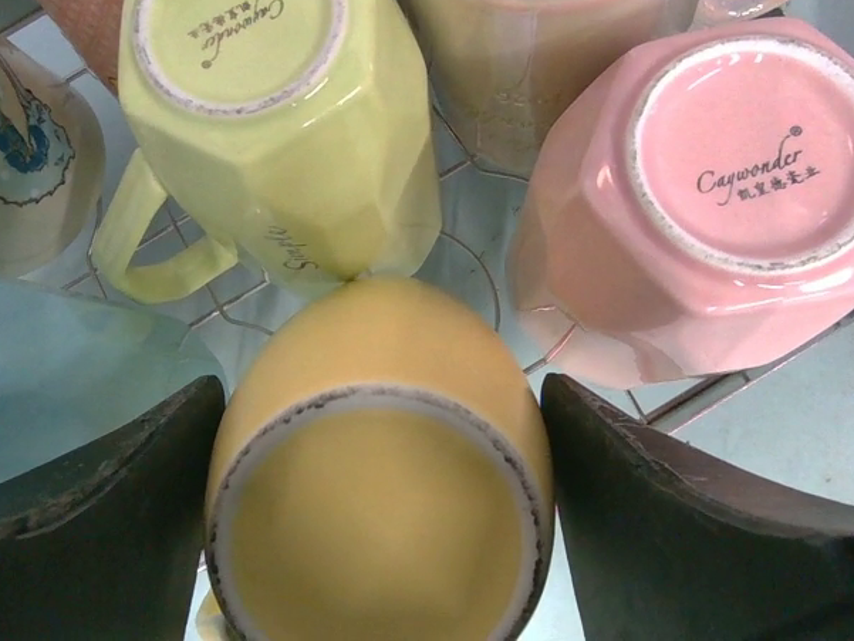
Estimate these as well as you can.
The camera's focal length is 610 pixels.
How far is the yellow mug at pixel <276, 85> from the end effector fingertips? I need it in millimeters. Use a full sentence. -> The Euclidean distance from the gripper fingertips to the yellow mug at pixel <276, 85> is 70 millimeters.
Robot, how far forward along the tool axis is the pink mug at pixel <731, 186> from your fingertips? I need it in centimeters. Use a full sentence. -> The remaining forward travel before the fingers are even with the pink mug at pixel <731, 186> is 0.6 centimeters.
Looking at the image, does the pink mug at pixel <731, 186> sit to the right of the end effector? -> Yes
